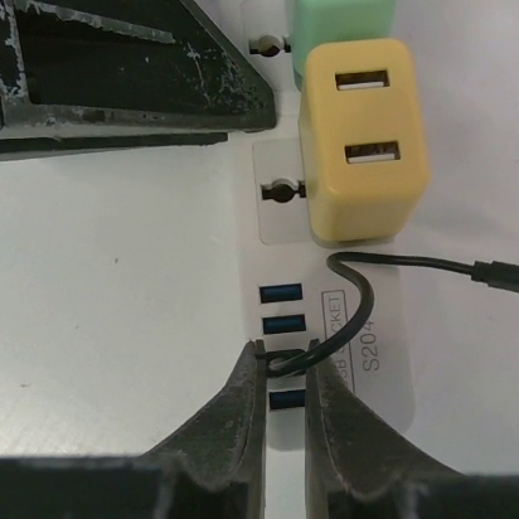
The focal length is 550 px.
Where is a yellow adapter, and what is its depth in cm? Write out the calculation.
Position in the image: (362, 127)
Edge pixels: (352, 42), (374, 237)
Apparent size = sqrt((374 - 352)**2 + (237 - 42)**2) = 196 px
Actual size ~ 4.8 cm
Depth = focal length * actual size / apparent size = 550 * 4.8 / 196 = 13.5 cm
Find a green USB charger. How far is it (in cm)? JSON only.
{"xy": [335, 15], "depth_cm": 13.2}
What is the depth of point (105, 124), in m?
0.132
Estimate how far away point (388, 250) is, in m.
0.188
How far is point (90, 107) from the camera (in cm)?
12.7
